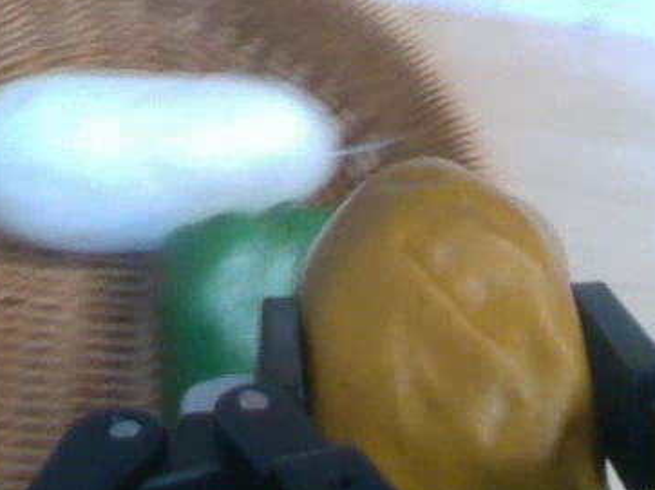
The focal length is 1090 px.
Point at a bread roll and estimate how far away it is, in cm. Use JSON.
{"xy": [444, 331], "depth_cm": 15.5}
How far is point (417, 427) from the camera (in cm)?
15.0
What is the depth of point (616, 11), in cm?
44.1
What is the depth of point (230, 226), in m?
0.341
